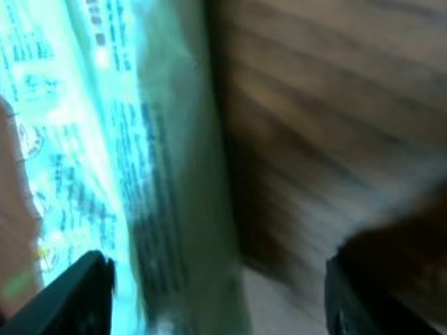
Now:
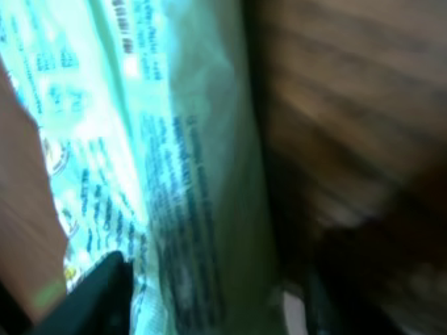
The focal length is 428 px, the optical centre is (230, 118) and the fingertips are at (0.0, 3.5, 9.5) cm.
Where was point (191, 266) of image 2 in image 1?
[157, 237]
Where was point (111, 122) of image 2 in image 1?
[84, 109]
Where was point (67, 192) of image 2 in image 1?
[41, 175]
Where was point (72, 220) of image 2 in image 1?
[46, 201]
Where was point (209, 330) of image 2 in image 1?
[174, 295]
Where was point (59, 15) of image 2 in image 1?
[36, 10]
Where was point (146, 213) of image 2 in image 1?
[116, 192]
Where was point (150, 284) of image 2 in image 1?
[120, 258]
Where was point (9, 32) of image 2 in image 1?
out of view
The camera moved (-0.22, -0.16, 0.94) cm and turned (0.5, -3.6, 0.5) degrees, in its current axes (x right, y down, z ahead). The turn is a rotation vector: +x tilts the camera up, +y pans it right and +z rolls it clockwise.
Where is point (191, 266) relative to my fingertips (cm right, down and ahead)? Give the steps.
Match in image 1: (157, 237)
Lens distortion: small
Corrected for the turn = (157, 237) rotated by (-0.5, 3.6, -0.5) degrees = (185, 241)
Disparity in y = 241 − 266 = -25 px
Pixels from centre = 241 − 118 = 123 px
Depth = (focal length × move down − pixels from centre × move ahead) / disparity = (428 × (-0.16) − 123 × 0.94) / (-25) = (-68.48 − 115.62) / (-25) = -184.1 / (-25) = 7.4 cm
Right of the camera = (x − centre x) × depth / focal length = (191 − 230) × 7.4 / 428 = -0.7 cm
Down from the camera = (y − centre y) × depth / focal length = (266 − 118) × 7.4 / 428 = 2.6 cm
Offset = (right, down, depth) − fingertips = (-0.7, 2.6, 7.4) − (0.0, 3.5, 9.5) = (-0.7, -0.9, -2.1) cm
Would closing now pinch that exact spot? maybe
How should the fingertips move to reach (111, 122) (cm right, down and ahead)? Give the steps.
Match in image 1: (84, 109)
Lens distortion: small
Corrected for the turn = (84, 109) rotated by (-0.5, 3.6, -0.5) degrees = (113, 114)
Disparity in y = 114 − 122 = -8 px, too small to triangulate
Depth ≈ 8.0 cm
Right of the camera = (x − centre x) × depth / focal length = (111 − 230) × 8.0 / 428 = -2.2 cm
Down from the camera = (y − centre y) × depth / focal length = (122 − 118) × 8.0 / 428 = 0.1 cm
Offset = (right, down, depth) − fingertips = (-2.2, 0.1, 8.0) − (0.0, 3.5, 9.5) = (-2.2, -3.4, -1.5) cm
Would closing now pinch that exact spot? no
